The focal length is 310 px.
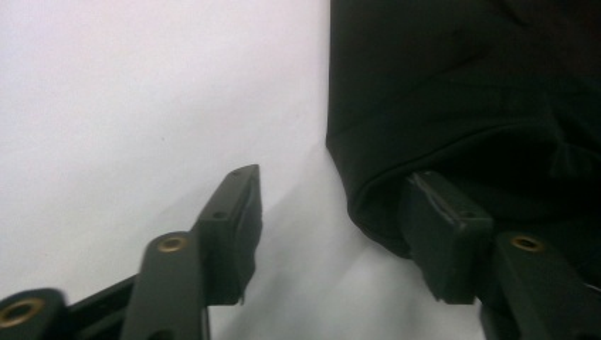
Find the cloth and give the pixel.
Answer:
(459, 91)

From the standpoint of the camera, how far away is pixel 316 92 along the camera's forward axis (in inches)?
6.17

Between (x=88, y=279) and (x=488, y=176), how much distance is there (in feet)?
0.478

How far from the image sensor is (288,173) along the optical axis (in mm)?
134

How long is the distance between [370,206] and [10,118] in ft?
0.543

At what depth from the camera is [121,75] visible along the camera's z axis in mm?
156

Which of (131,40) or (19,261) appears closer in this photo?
(19,261)

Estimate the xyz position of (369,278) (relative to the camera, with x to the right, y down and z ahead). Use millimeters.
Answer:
(25, 40, 114)

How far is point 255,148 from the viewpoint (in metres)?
0.139

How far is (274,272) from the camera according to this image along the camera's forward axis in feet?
0.372

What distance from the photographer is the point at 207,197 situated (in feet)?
0.416

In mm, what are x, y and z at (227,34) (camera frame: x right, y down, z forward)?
(-42, -78, 175)

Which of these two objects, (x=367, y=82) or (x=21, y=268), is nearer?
(x=21, y=268)

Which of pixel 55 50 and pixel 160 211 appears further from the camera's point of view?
pixel 55 50

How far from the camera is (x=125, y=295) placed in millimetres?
62

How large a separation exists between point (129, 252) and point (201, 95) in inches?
3.13

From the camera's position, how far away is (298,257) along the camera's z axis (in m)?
0.117
